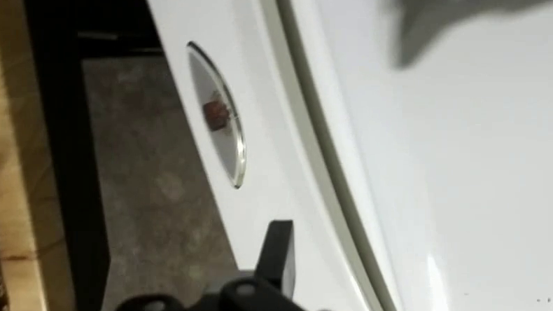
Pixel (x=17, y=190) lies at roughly 37.4 cm from the camera.
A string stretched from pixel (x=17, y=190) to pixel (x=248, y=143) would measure 17.1 cm.
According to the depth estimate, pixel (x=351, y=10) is 24.6 cm from the camera.
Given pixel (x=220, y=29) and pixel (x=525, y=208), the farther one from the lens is pixel (x=220, y=29).
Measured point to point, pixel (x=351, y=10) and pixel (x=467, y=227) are 12.0 cm apart.
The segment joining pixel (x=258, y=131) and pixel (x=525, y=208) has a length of 15.3 cm.
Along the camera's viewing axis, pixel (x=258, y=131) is 30.6 cm out.
